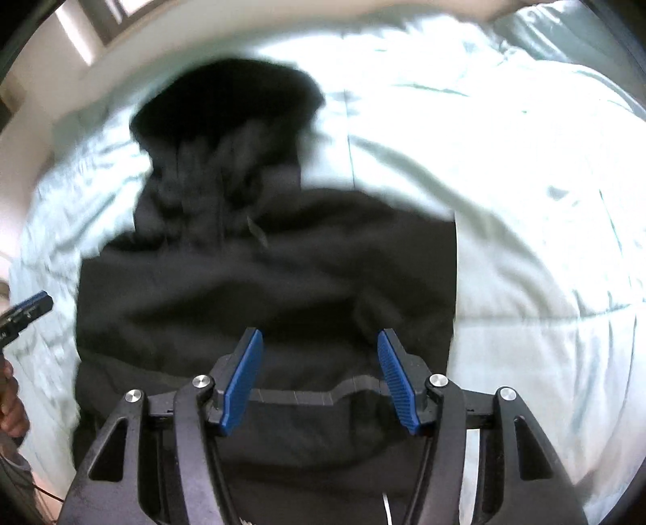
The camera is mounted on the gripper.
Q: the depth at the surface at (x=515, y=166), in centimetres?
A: 21.5 centimetres
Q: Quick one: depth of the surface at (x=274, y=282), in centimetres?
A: 20.7 centimetres
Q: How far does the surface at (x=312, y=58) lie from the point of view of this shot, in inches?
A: 13.0 inches
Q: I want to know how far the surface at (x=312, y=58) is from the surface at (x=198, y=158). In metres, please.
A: 0.286 metres
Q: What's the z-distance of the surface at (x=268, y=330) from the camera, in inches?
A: 7.8 inches
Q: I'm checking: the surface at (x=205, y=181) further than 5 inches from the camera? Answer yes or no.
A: Yes
